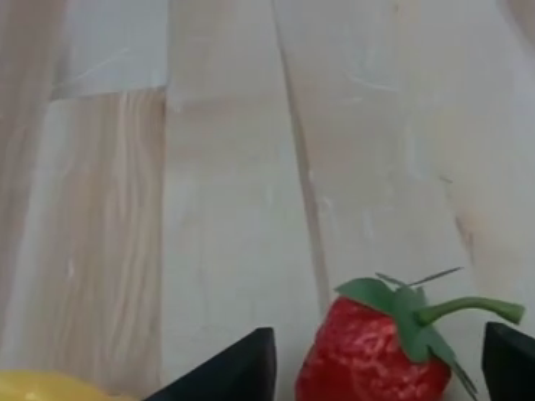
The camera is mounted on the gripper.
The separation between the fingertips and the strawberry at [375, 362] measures 0.014 metres.
